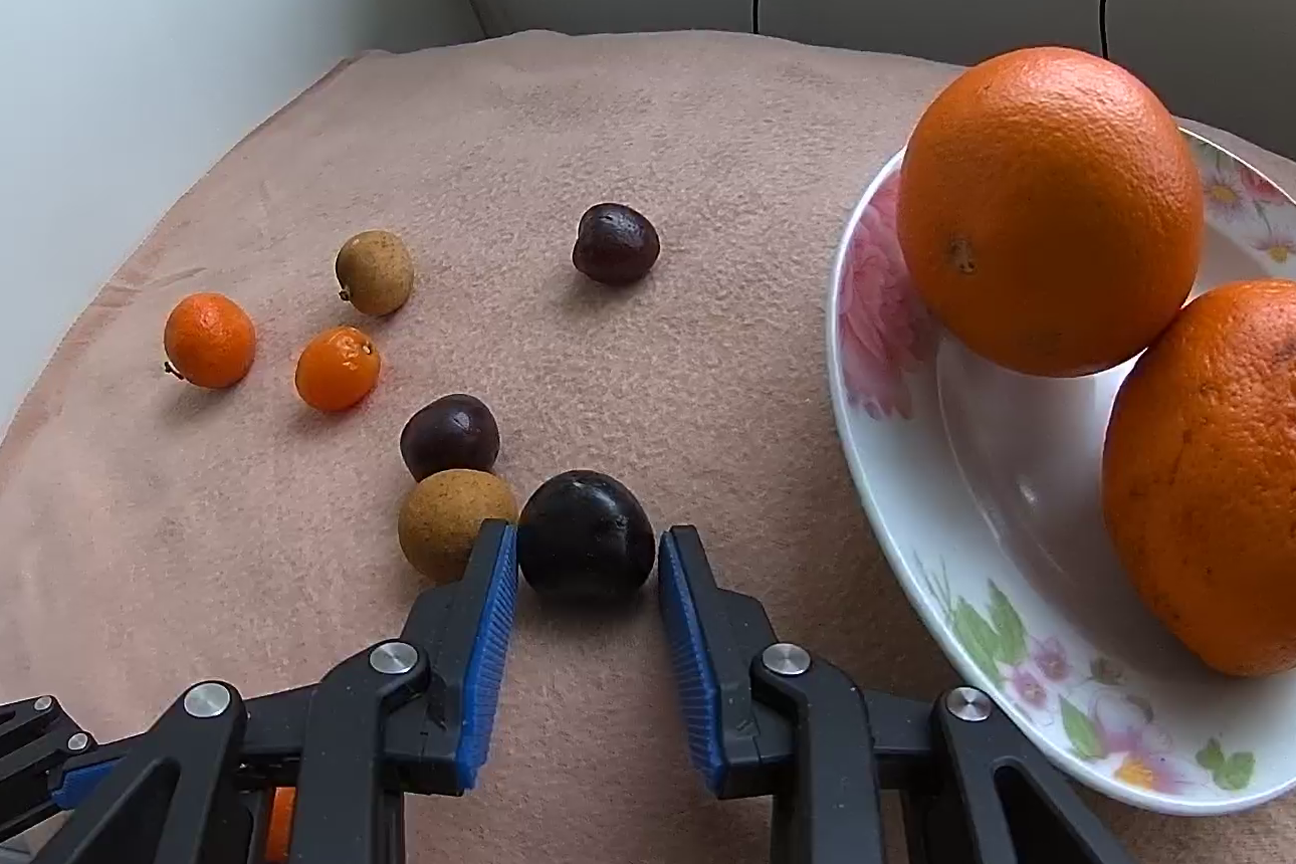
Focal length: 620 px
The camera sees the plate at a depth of 94 millimetres.
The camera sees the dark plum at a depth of 114 millimetres.
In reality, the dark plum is 27 millimetres wide.
